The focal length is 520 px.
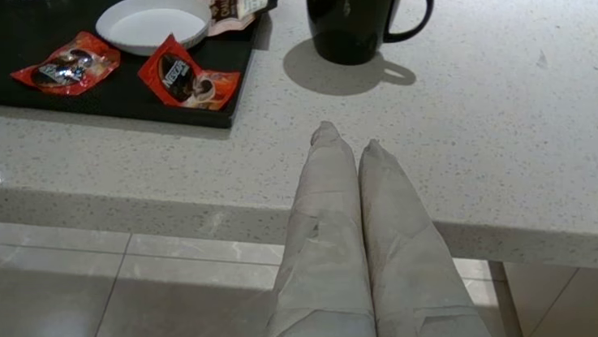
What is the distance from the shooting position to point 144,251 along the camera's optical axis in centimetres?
130.9

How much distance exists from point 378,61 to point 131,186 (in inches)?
9.59

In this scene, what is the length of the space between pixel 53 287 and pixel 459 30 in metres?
1.095

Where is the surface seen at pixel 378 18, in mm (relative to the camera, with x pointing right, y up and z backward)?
(65, 122, -434)

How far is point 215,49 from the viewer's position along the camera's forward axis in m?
0.460

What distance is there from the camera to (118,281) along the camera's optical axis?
1249 mm

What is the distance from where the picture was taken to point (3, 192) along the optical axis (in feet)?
1.097

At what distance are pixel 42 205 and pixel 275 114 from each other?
0.567 ft

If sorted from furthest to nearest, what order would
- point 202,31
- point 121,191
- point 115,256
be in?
point 115,256 → point 202,31 → point 121,191

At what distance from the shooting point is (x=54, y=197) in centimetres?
33.5

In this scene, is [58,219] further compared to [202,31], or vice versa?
[202,31]

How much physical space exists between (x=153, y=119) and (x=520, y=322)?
1.043 metres

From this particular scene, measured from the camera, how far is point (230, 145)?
37.4cm

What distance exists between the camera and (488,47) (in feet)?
1.645

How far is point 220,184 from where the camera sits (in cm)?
34.9

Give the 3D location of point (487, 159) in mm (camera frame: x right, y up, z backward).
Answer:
(142, 6, -393)

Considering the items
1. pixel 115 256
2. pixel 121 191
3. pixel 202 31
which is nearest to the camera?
pixel 121 191

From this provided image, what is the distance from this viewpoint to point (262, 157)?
370 mm

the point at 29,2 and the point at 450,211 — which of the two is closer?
the point at 450,211

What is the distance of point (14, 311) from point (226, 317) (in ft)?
1.559

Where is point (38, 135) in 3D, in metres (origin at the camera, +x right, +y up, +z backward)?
(-0.177, 0.022, -0.363)

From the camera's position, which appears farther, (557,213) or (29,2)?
(29,2)

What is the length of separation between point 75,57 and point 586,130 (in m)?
0.410
